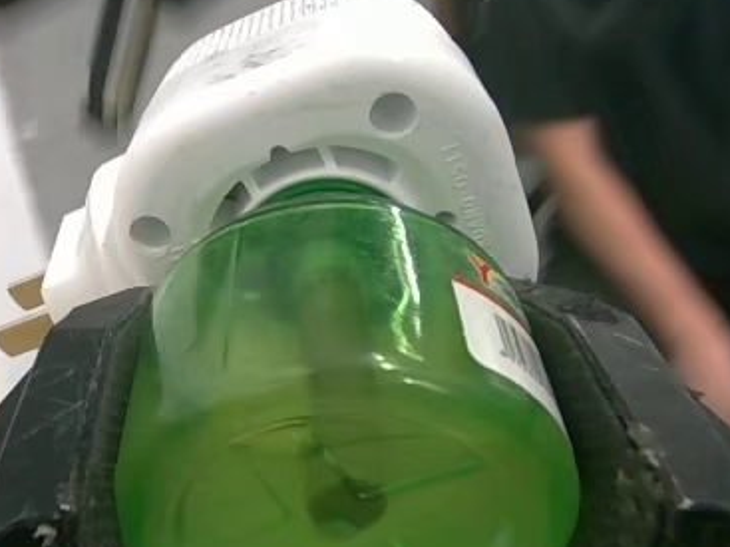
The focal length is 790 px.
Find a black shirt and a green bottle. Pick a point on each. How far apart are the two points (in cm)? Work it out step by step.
Black shirt: pixel (723, 108), depth ≈ 86.3 cm
Green bottle: pixel (347, 470), depth ≈ 7.3 cm
Offset in the image plane ≈ 54.2 cm
Depth offset = 86.3 - 7.3 = 79.0 cm
Distance = √(offset in the image plane² + depth offset²) = √(54.2² + 79.0²) = 95.8 cm
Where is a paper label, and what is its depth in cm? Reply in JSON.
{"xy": [502, 345], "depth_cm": 7.3}
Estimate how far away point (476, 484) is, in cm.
7.3
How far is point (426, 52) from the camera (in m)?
0.096
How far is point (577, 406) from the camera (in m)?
0.075
